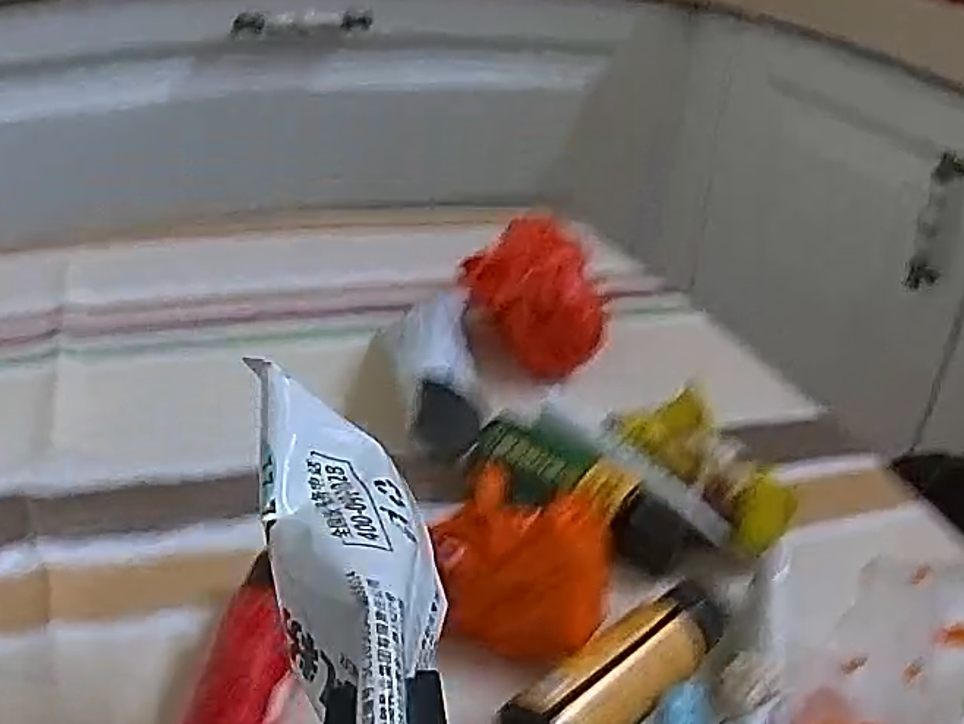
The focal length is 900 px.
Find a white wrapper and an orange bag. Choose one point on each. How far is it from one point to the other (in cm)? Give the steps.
White wrapper: pixel (355, 581), depth ≈ 12.2 cm
Orange bag: pixel (526, 573), depth ≈ 21.5 cm
Difference across the image ≈ 4.0 cm
Depth difference = 21.5 - 12.2 = 9.3 cm
Total distance = √(difference across the image² + depth difference²) = √(4.0² + 9.3²) = 10.1 cm
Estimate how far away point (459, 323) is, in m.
0.329
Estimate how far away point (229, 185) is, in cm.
76.7
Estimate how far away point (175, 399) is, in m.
0.327
